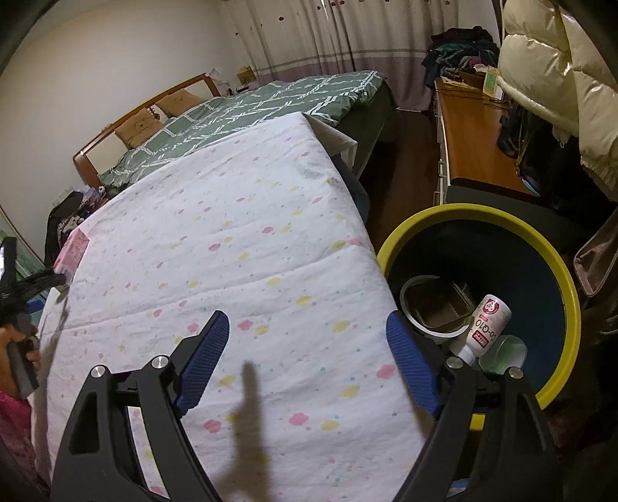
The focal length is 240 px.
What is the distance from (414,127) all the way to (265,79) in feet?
6.847

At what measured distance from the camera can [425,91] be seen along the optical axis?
1.932m

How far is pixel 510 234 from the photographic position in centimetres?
20.1

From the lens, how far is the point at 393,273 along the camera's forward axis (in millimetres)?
228

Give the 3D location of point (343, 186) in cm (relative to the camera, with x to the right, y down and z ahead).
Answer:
(3.6, -6.4, 22.3)

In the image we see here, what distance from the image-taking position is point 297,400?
0.345 feet

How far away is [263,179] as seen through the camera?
0.840ft

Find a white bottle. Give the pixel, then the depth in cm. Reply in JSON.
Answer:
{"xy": [487, 324], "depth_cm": 20.1}

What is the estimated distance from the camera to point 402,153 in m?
1.706

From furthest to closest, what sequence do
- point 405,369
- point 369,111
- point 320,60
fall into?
point 320,60, point 369,111, point 405,369

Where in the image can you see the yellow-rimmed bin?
(556, 270)

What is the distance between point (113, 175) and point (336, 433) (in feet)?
7.633

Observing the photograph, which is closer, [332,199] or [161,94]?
[332,199]

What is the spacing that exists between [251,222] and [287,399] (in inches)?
5.98

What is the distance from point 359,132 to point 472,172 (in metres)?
0.800

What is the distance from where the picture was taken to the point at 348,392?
0.335ft

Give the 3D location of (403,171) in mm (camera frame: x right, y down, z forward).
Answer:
(693, -581, 1535)

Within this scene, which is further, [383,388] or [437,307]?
[437,307]

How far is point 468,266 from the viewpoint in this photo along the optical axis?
0.832 ft
